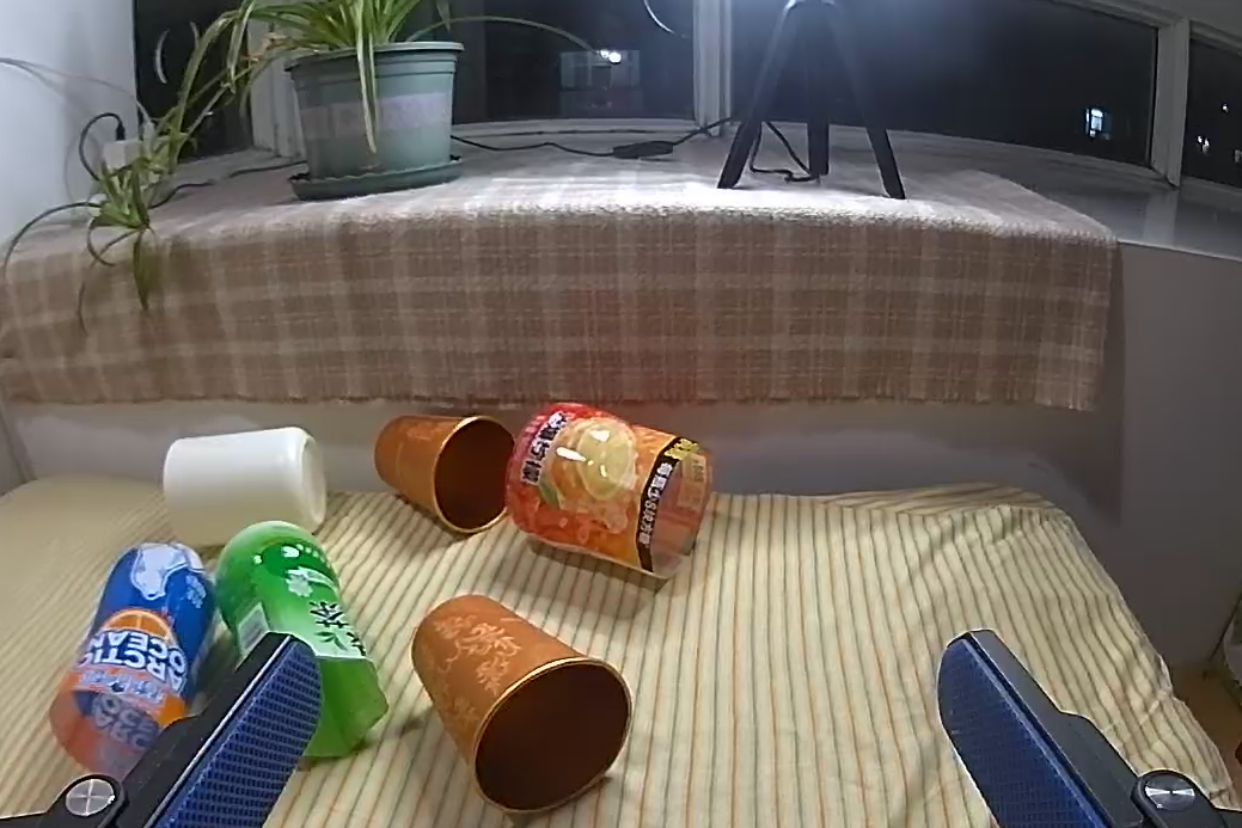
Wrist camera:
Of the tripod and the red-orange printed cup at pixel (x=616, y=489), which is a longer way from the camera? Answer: tripod
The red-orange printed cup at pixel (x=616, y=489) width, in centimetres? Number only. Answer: 7.3
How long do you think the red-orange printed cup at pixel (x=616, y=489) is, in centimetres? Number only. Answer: 10.8
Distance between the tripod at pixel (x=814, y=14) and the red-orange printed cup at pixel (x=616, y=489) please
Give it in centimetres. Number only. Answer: 35.5
